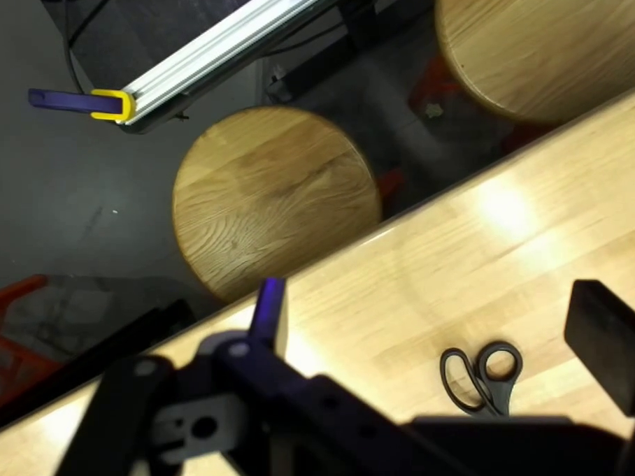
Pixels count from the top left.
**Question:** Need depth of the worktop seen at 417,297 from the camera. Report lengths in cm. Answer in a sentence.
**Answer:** The image puts the worktop seen at 417,297 at a depth of 45.2 centimetres.

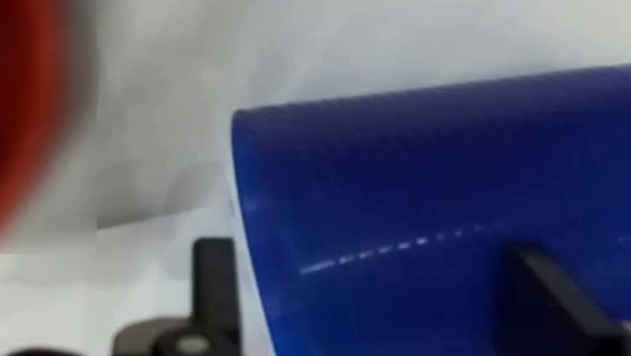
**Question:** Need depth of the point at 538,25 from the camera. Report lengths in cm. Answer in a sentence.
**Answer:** The image puts the point at 538,25 at a depth of 24.8 centimetres.

